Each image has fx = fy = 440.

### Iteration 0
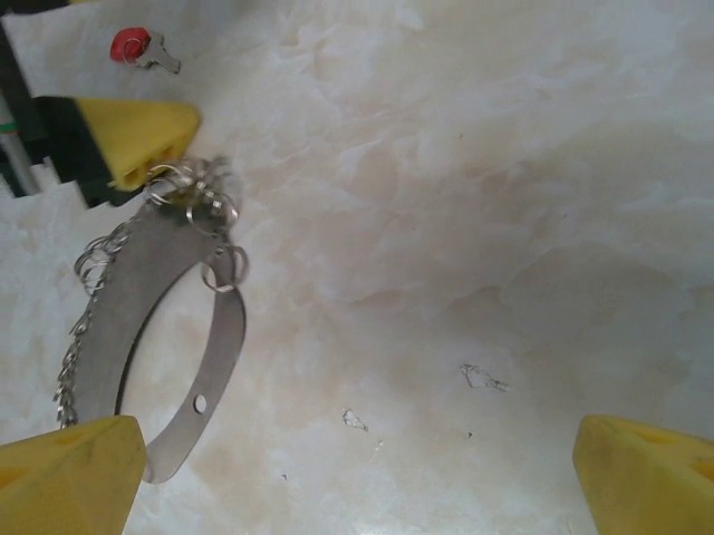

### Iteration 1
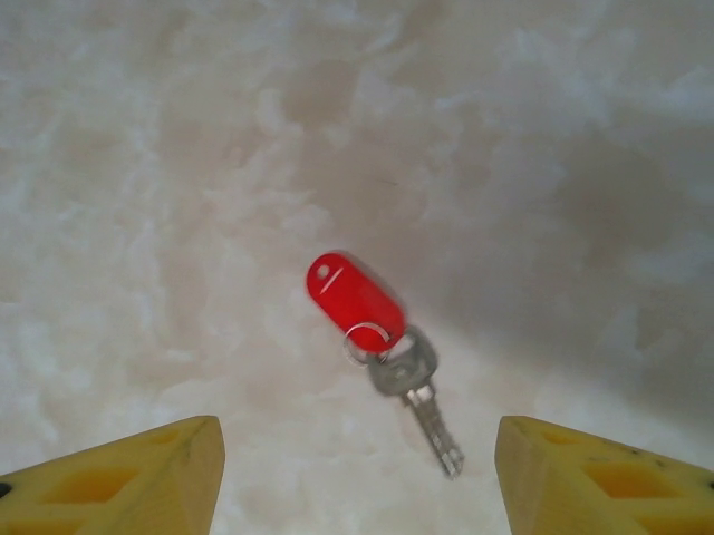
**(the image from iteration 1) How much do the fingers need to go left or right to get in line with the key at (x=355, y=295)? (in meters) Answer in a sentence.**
Taken left-right from the claw, the key at (x=355, y=295) is located 0.001 meters left.

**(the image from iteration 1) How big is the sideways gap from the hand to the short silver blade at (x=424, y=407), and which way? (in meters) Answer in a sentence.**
With respect to the gripper tips, the lateral displacement of the short silver blade at (x=424, y=407) is 0.024 meters right.

